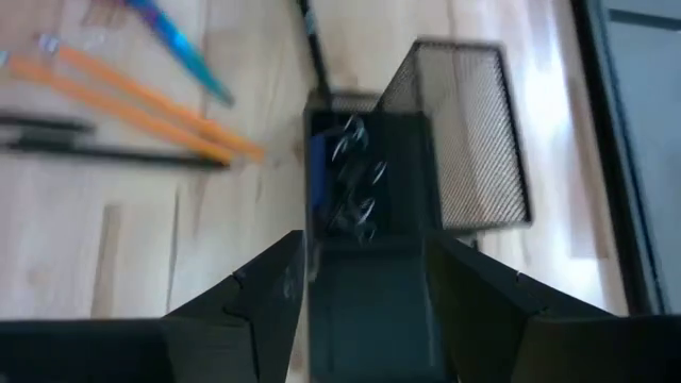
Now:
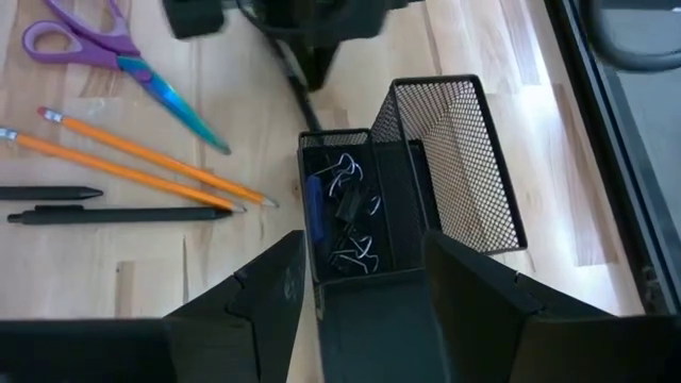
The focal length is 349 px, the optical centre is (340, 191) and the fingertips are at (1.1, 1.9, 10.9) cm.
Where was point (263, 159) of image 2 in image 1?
[268, 114]
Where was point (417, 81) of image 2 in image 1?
[441, 44]
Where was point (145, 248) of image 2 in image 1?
[136, 192]
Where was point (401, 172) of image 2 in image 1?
[409, 143]
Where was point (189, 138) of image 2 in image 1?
[193, 85]
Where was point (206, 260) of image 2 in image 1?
[199, 212]
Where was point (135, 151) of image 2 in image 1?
[133, 91]
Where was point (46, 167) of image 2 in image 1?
[36, 96]
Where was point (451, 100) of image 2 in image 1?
[472, 71]
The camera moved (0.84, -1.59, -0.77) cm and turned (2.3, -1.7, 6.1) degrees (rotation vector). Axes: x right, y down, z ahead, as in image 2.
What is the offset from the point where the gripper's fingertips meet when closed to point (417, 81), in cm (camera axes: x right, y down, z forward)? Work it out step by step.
Same point in image 1: (441, 44)
Lens distortion: small
Corrected for the turn = (441, 44) rotated by (-2.3, 1.7, -6.1) degrees = (435, 49)
Parallax in y = 49 - 81 = -32 px
Pixels from centre = 49 - 191 = -142 px
Depth = (focal length * move down - pixels from centre * move ahead) / parallax = (349 * (-1.59) - (-142) * (-0.77)) / (-32) = (-554.91 - 109.34) / (-32) = -664.25 / (-32) = 20.8 cm
Right of the camera = (x - centre x) * depth / focal length = (417 - 340) * 20.8 / 349 = 4.6 cm
Down from the camera = (y - centre y) * depth / focal length = (81 - 191) * 20.8 / 349 = -6.6 cm
Offset = (right, down, depth) - fingertips = (4.6, -6.6, 20.8) - (1.1, 1.9, 10.9) = (3.5, -8.5, 9.9) cm
Would the fingertips close on that exact spot? no
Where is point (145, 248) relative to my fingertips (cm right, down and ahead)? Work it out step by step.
Same point in image 1: (136, 192)
Lens distortion: small
Corrected for the turn = (136, 192) rotated by (-2.3, 1.7, -6.1) degrees = (151, 227)
Parallax in y = 227 - 248 = -21 px
Pixels from centre = 227 - 191 = 36 px
Depth = (focal length * move down - pixels from centre * move ahead) / parallax = (349 * (-1.59) - 36 * (-0.77)) / (-21) = (-554.91 - (-27.72)) / (-21) = -527.19 / (-21) = 25.1 cm
Right of the camera ≈ -14.2 cm
Down from the camera ≈ 4.2 cm
Offset = (right, down, depth) - fingertips = (-14.2, 4.2, 25.1) - (1.1, 1.9, 10.9) = (-15.3, 2.3, 14.2) cm
Would the fingertips close on that exact spot? no
